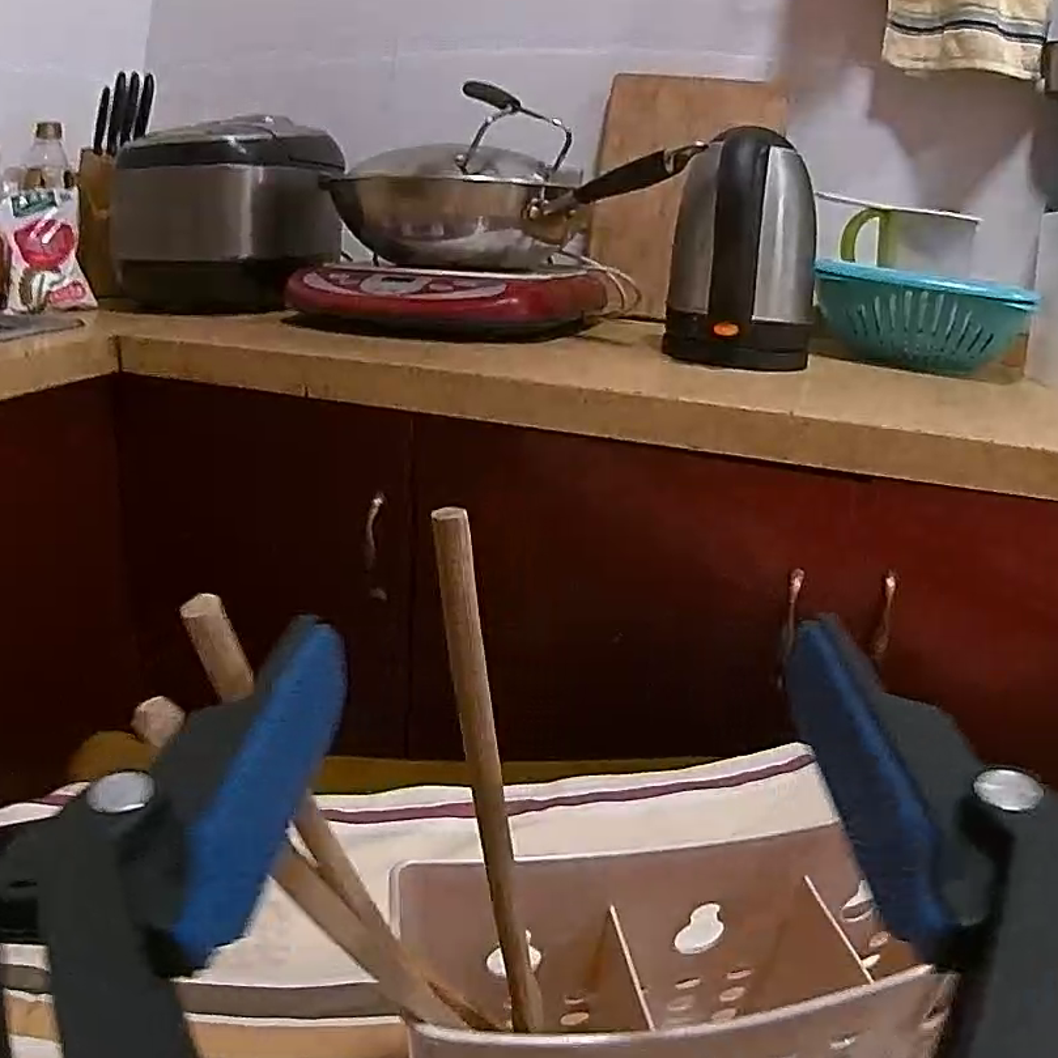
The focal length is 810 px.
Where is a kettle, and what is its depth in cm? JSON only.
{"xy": [746, 217], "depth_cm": 69.3}
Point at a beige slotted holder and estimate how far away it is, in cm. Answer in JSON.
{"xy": [716, 955], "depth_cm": 21.6}
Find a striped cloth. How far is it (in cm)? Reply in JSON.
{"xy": [302, 1049], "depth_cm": 23.5}
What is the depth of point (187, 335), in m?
0.747
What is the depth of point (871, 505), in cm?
57.0
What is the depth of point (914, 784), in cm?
7.7
